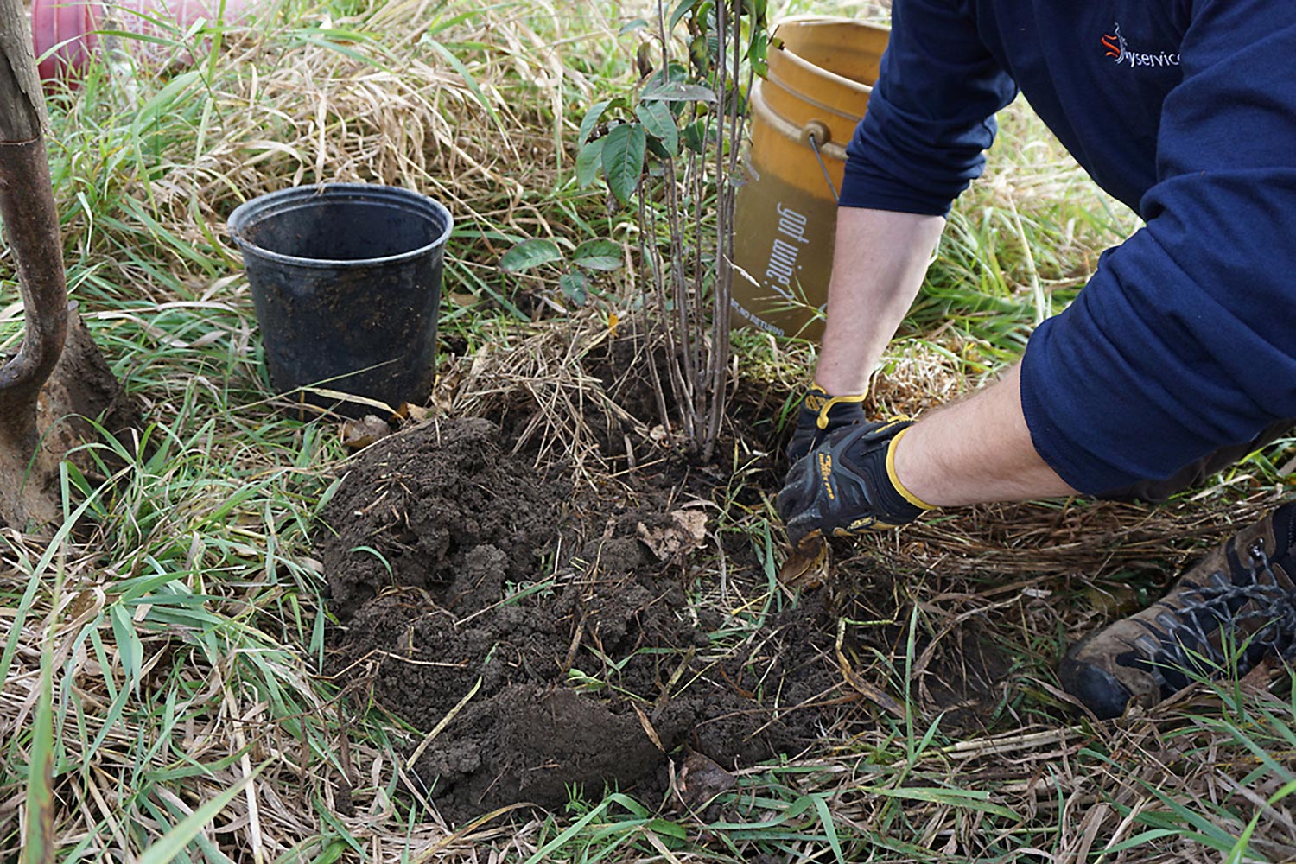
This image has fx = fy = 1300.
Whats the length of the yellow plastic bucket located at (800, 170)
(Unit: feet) 1.2ft
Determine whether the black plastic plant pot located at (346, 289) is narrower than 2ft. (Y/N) Y
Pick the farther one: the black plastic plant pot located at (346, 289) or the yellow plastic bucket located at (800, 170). The yellow plastic bucket
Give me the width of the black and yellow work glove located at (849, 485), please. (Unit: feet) 0.3ft
